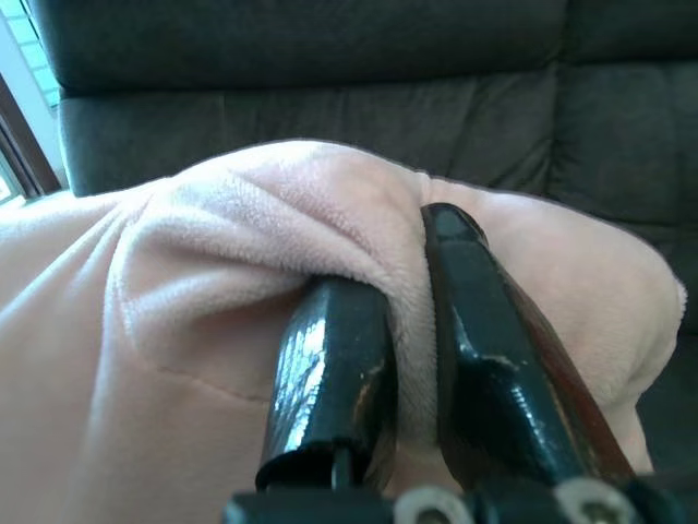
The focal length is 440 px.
(1) I need to know which is nearer the camera, the surface at <564, 217> or the surface at <406, 331>.
Solution: the surface at <406, 331>
(2) How far do you reckon the surface at <460, 95> is from the surface at <153, 223>? A rough figure will do.
Solution: 51 centimeters
(3) How far is the surface at <460, 95> from where the picture was taken? A rough figure will do.
Solution: 52 centimeters
(4) what is distance of the surface at <651, 360> to the camera
A rough figure will do.
Solution: 8 centimeters
(5) Depth estimate for the surface at <289, 158>, please. A rough figure will do.
Solution: 8 centimeters
(6) What distance is the surface at <153, 223> from the camera at? A rough figure will do.
Solution: 8 centimeters
(7) Tell me if the surface at <627, 74> is nearer to the camera than 21 centimeters. Write 1 for yes and 0 for no.
Solution: 0
